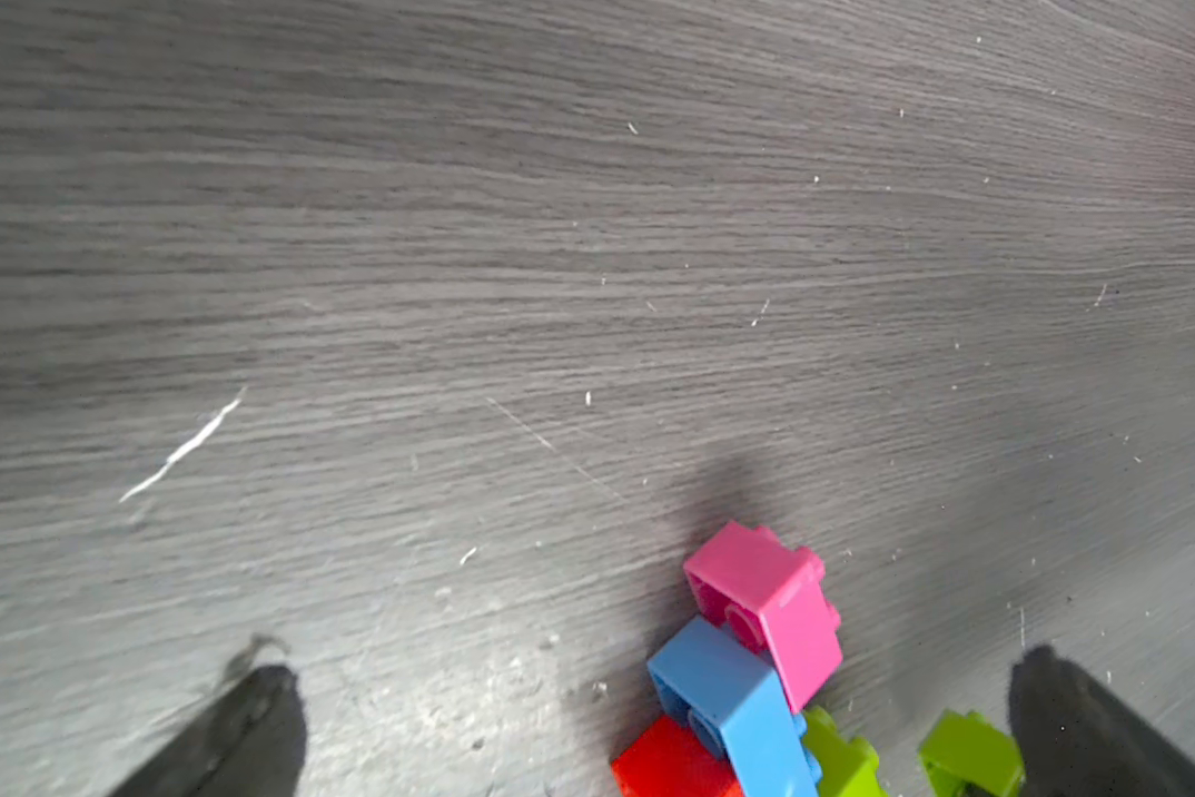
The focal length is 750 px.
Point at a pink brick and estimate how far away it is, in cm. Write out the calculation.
Position in the image: (752, 578)
Edges: (739, 639), (820, 562)
Size in the image = sqrt((820 - 739)^2 + (639 - 562)^2) = 112 px
Actual size ≈ 2.8 cm
Distance from the camera = focal length * actual size / size in the image = 750 * 2.8 / 112 = 18.8 cm
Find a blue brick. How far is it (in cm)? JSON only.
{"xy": [722, 694], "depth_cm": 17.9}
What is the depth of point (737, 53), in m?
0.204
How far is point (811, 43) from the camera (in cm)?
21.9
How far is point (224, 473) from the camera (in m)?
0.139
